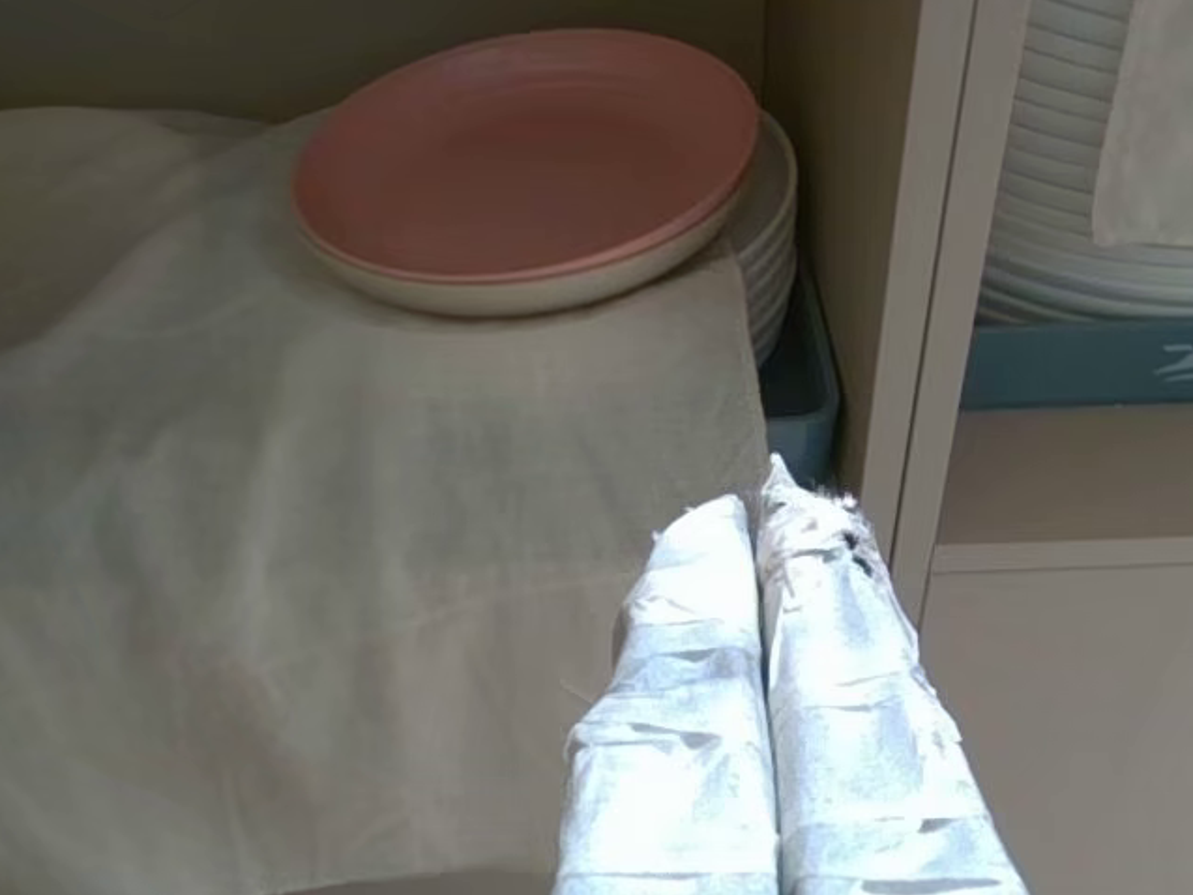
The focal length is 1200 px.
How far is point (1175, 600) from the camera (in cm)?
48.1
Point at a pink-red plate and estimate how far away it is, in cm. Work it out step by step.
Position in the image: (545, 150)
Edge pixels: (294, 188), (757, 128)
Span in pixels = sqrt((757 - 294)^2 + (188 - 128)^2) = 467 px
Actual span: about 19.1 cm
Distance = focal length * actual span / span in pixels = 1200 * 19.1 / 467 = 49.1 cm
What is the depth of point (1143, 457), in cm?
49.5
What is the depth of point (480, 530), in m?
0.455
